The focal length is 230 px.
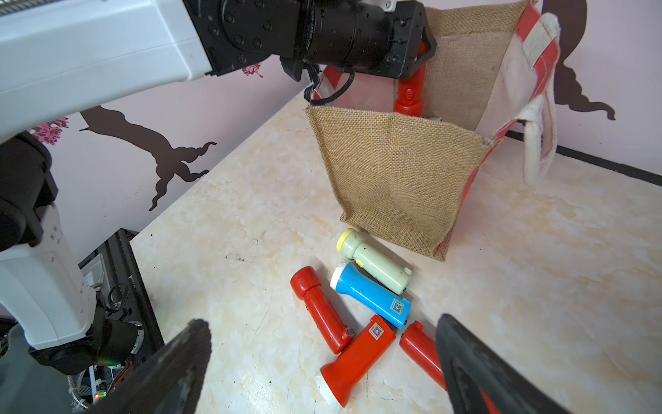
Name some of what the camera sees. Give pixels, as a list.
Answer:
- red flashlight (410, 93)

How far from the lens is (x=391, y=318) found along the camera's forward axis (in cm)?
32.3

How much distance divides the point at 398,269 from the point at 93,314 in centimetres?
44.5

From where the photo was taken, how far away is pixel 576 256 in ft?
1.070

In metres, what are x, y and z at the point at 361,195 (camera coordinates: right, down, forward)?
(0.061, -0.006, 0.363)

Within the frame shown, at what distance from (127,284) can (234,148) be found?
428mm

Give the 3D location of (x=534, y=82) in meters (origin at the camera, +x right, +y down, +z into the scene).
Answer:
(0.236, -0.120, 0.257)

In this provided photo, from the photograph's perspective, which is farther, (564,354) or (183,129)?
(183,129)

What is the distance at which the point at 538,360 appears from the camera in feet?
0.928

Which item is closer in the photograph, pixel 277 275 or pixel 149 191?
pixel 277 275

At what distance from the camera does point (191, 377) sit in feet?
0.269

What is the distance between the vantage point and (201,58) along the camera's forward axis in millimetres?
185

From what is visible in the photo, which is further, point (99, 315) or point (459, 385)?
point (99, 315)

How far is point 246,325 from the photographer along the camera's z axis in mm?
399

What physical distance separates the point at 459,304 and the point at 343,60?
34.0cm

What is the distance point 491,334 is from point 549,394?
6.9cm

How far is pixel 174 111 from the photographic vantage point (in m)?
0.588

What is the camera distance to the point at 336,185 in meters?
0.367
